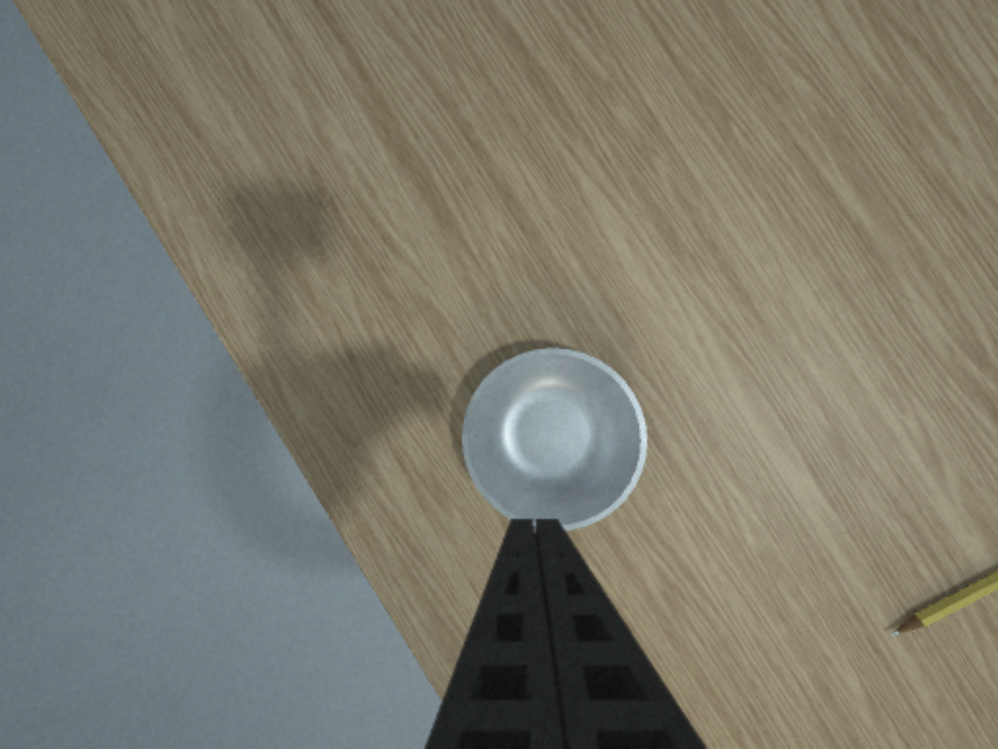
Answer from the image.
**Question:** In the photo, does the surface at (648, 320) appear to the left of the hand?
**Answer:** No.

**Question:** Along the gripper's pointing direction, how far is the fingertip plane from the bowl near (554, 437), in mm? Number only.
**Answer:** 151

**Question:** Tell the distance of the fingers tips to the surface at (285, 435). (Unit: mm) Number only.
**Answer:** 241

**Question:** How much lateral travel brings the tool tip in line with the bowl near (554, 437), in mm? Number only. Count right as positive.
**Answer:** +25

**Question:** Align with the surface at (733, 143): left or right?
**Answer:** right

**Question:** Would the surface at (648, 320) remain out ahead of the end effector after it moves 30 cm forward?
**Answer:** No.

